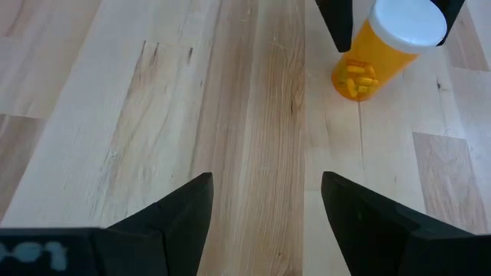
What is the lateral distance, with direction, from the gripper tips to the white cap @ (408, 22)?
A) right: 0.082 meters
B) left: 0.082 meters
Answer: A
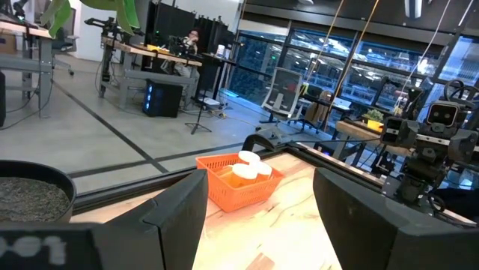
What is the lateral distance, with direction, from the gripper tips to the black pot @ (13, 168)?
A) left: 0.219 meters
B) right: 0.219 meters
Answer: A
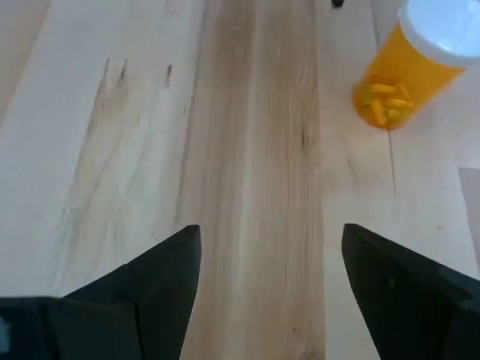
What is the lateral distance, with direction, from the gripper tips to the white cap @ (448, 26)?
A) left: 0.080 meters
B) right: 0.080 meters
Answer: B
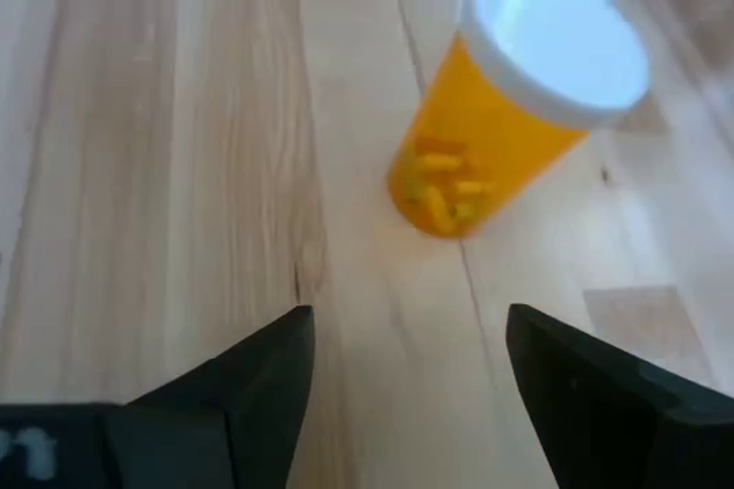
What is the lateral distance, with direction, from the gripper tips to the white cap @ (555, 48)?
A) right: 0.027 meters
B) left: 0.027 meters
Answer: A
